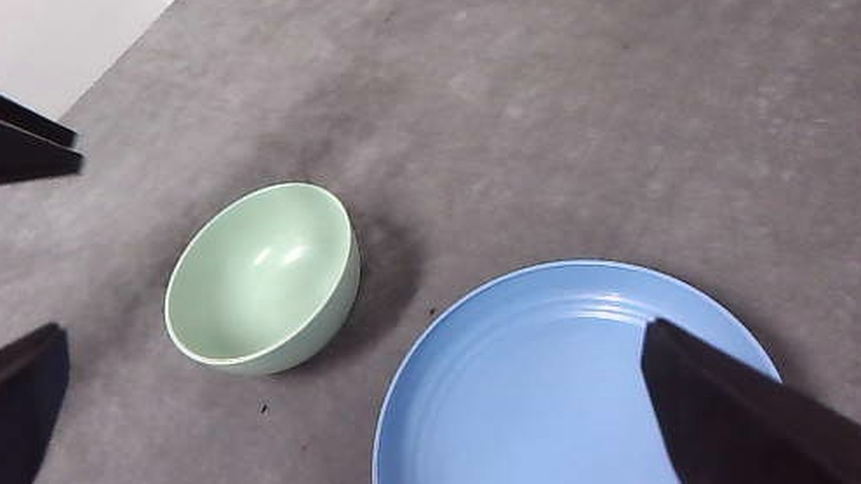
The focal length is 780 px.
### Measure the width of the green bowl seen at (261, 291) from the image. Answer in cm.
My estimate is 13.4 centimetres.

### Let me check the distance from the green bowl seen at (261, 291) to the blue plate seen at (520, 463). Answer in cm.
My estimate is 22.5 centimetres.

